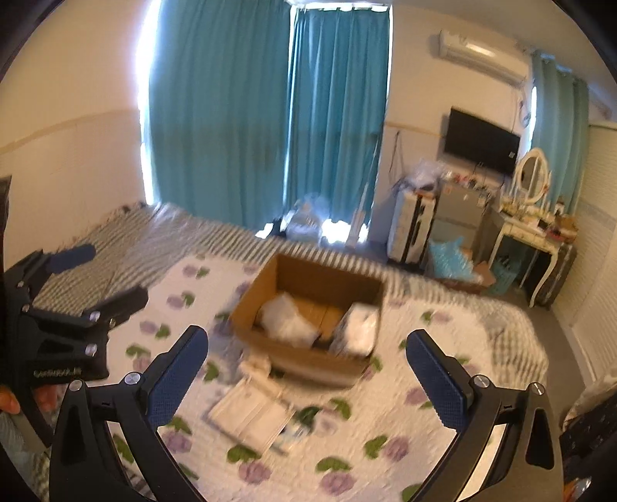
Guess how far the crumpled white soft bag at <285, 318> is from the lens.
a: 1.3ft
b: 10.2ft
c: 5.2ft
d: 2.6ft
a: 1.3ft

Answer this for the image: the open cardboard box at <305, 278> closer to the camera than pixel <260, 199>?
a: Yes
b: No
a: Yes

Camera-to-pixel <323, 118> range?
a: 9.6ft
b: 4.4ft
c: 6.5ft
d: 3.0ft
c: 6.5ft

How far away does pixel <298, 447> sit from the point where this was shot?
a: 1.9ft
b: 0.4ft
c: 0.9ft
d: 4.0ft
c: 0.9ft

